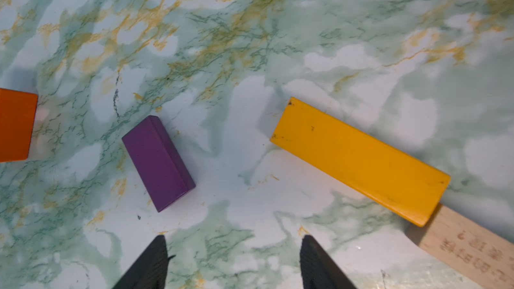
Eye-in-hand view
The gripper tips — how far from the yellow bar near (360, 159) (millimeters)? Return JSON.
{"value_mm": 84}

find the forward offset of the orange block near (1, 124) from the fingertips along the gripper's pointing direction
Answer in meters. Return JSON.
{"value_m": 0.101}

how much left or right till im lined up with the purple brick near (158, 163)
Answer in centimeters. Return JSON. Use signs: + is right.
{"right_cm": -5.0}

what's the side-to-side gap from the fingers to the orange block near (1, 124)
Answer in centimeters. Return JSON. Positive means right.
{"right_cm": -19.4}

